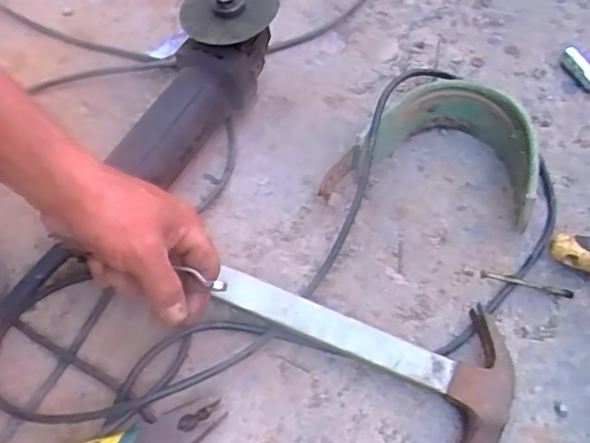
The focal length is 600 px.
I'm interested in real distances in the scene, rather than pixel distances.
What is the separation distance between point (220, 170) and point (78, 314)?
0.18m

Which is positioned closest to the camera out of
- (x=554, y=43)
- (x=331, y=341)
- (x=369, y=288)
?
(x=331, y=341)

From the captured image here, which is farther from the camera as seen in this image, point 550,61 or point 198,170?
point 550,61

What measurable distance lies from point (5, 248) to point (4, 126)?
0.571 feet

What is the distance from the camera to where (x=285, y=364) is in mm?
485

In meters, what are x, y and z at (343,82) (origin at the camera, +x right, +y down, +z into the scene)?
(0.051, -0.147, 0.636)

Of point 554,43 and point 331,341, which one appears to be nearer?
point 331,341

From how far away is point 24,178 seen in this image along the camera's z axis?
39.1 cm

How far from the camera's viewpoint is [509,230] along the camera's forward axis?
0.55 m

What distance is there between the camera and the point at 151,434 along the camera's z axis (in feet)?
1.44

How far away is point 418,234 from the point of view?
54.7 cm

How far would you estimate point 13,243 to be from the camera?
522mm

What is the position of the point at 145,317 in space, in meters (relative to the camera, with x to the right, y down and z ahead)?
(-0.126, 0.081, 0.505)

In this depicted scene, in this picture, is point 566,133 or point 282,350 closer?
point 282,350

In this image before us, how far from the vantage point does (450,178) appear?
573mm

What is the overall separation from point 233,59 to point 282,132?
0.09m

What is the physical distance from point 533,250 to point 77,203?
0.39 metres

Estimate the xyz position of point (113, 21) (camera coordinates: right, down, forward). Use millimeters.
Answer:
(-200, -220, 661)

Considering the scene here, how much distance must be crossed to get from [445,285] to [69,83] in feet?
1.40

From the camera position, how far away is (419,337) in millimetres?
501

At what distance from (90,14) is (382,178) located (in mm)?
374

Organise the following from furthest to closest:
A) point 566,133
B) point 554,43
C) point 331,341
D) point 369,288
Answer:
point 554,43, point 566,133, point 369,288, point 331,341

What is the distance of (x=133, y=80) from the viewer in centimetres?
62.8
